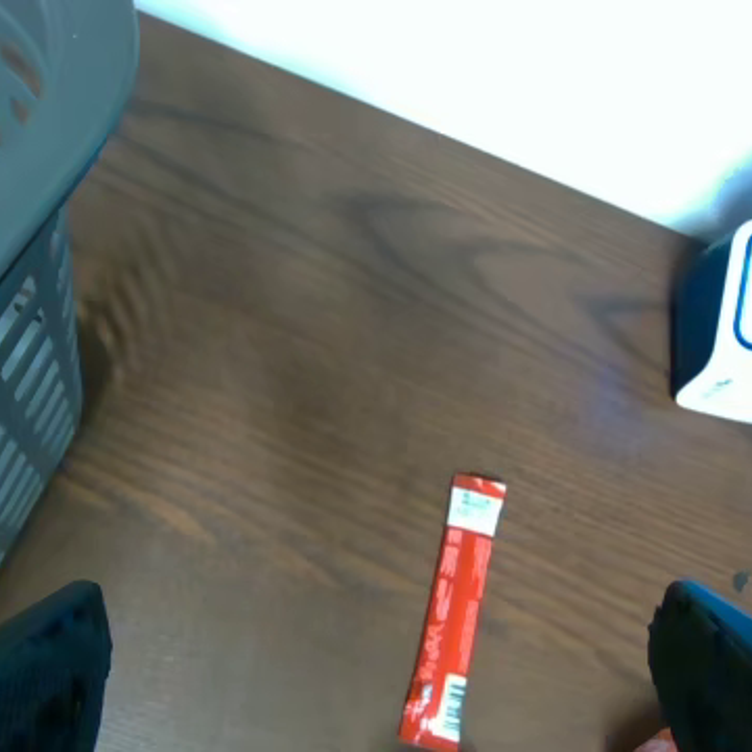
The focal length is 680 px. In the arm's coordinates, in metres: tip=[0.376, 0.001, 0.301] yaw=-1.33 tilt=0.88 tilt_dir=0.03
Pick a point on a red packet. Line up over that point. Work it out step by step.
Red packet: pixel (431, 713)
Where the gripper would land: (232, 649)
Offset right in the image ≈ 0.112 m
Offset up in the image ≈ -0.031 m
Image right, in the arm's axes = (cos(yaw), sin(yaw)) = (cos(-1.33), sin(-1.33)) = (0.238, -0.971)
Image up, in the arm's axes = (-sin(yaw), cos(yaw)) = (0.971, 0.238)
Move = offset right × image right + offset up × image up = 0.112 × (0.238, -0.971) + (-0.031) × (0.971, 0.238) = (-0.003, -0.116) m
Goal = tip + move = (0.376, 0.001) + (-0.003, -0.116) = (0.373, -0.115) m
Length of the move = √((-0.003)² + (-0.116)²) = 0.116 m
Lined up before moving (within 0.02 m)? 0.116 ≥ 0.02, so no
